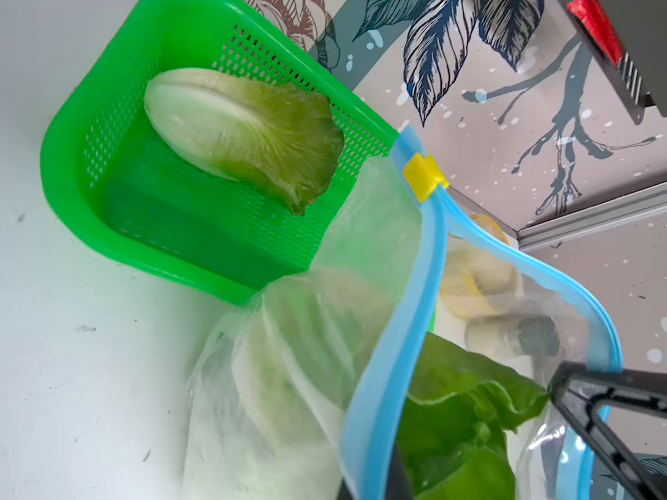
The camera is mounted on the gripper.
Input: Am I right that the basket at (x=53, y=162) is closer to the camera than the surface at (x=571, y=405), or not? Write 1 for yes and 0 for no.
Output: 0
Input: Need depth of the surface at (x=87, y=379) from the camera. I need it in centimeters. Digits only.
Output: 30.7
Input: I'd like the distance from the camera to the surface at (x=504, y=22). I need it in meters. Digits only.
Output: 0.461
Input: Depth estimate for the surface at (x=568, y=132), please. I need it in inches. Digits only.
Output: 24.3
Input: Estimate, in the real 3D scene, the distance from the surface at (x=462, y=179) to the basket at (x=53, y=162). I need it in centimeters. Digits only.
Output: 67.2
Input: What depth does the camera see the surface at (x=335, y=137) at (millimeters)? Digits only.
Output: 382
